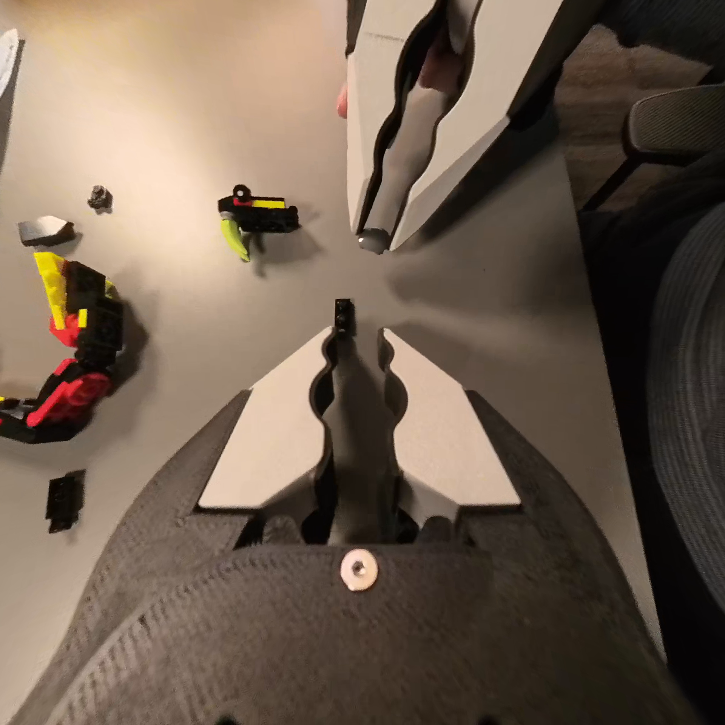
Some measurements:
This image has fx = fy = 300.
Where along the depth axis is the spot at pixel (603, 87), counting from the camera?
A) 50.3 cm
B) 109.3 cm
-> B) 109.3 cm
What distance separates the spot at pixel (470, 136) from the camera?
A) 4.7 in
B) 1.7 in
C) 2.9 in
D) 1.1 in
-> A) 4.7 in
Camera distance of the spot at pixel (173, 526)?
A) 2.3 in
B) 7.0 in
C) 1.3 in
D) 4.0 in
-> A) 2.3 in
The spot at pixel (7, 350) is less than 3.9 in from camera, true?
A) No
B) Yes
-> A) No
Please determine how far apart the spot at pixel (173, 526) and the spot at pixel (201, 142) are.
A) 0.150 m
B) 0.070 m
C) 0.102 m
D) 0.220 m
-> D) 0.220 m
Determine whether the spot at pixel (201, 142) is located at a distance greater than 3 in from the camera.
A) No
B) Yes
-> B) Yes
